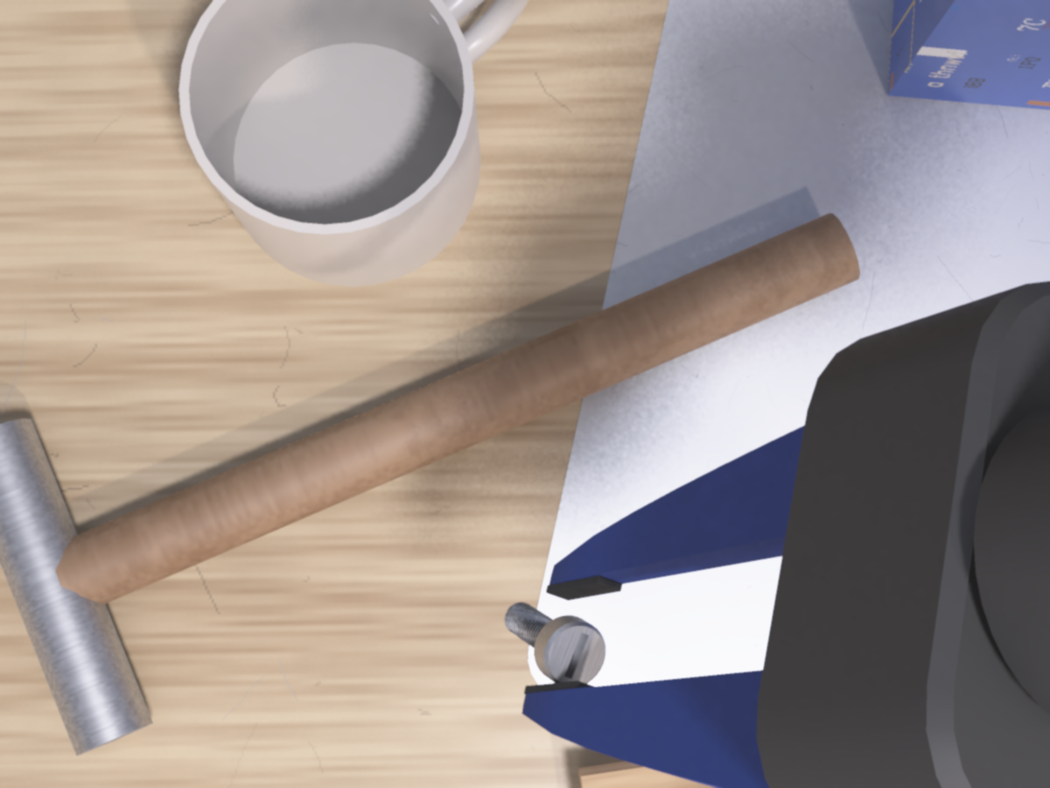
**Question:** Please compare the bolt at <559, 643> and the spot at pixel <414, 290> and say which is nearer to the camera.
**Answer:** the bolt at <559, 643>

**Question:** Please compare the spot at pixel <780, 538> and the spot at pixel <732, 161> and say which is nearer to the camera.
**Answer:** the spot at pixel <780, 538>

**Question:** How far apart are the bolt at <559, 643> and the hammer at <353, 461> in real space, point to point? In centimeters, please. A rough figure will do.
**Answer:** 21 centimetres

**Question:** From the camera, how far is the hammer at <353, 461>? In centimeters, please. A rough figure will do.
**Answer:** 58 centimetres

